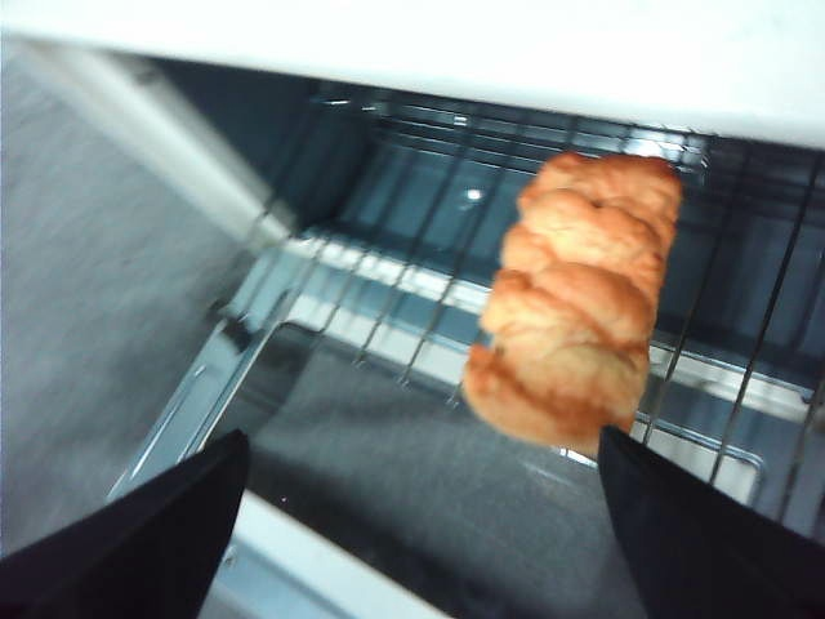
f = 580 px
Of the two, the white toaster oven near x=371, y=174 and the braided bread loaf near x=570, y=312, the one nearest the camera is the braided bread loaf.
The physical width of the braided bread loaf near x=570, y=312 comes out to 5.2 centimetres.
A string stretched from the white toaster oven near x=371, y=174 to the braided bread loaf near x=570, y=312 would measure 22.0 centimetres.
